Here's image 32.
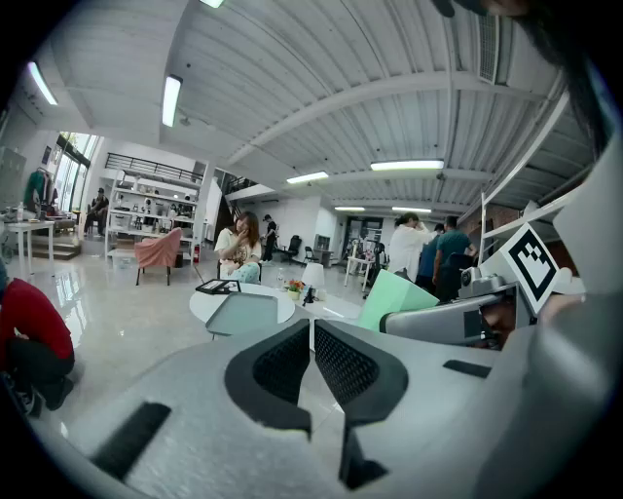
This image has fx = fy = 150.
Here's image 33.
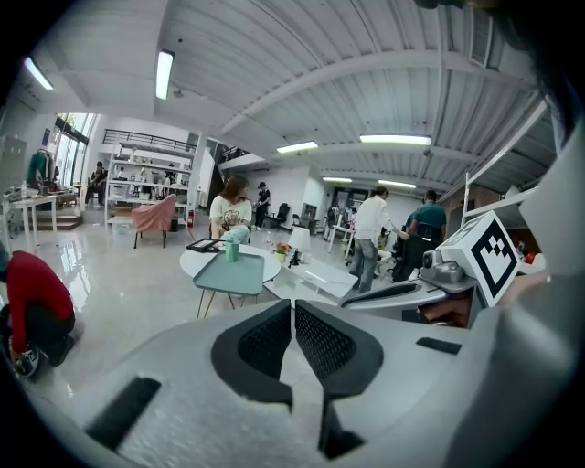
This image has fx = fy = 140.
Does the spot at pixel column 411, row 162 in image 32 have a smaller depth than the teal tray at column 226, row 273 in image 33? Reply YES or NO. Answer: NO
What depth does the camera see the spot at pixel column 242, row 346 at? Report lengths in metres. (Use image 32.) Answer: 0.06 m
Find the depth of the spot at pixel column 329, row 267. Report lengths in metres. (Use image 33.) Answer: 1.47 m
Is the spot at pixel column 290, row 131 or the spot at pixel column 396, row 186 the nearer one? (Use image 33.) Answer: the spot at pixel column 290, row 131
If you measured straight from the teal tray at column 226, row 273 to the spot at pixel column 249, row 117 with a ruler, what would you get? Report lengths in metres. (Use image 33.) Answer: 3.36 m
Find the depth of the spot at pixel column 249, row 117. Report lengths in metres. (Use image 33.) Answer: 2.41 m
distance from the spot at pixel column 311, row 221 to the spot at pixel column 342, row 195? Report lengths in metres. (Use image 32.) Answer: 1.46 m
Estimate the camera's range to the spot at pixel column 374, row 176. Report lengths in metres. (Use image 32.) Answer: 3.14 m
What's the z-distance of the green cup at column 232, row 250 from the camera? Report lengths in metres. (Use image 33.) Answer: 0.59 m
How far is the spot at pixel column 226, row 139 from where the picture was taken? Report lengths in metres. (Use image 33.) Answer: 3.43 m
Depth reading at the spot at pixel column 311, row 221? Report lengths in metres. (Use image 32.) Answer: 5.32 m
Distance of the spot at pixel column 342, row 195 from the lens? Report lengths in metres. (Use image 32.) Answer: 5.18 m
